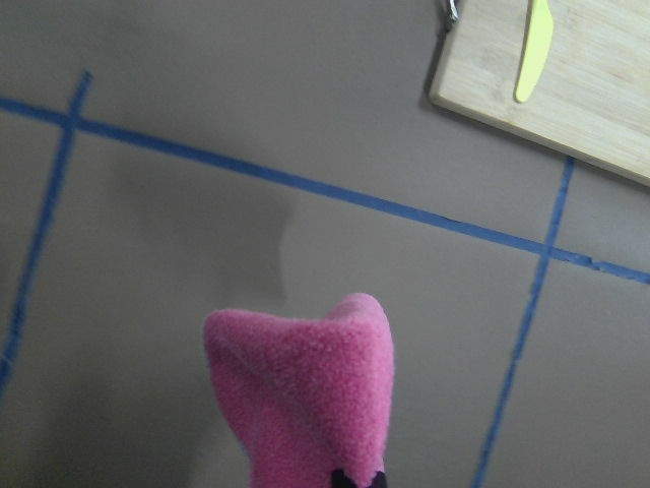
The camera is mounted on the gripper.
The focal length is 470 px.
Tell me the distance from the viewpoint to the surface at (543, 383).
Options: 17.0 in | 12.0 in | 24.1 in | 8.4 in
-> 17.0 in
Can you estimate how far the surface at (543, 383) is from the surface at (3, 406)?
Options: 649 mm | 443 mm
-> 443 mm
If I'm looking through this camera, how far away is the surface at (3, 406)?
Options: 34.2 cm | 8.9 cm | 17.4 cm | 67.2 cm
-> 34.2 cm
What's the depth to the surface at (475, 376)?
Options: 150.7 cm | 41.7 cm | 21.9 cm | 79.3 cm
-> 41.7 cm
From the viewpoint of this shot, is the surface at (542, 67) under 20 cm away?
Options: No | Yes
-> No
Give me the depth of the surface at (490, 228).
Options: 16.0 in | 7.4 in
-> 16.0 in
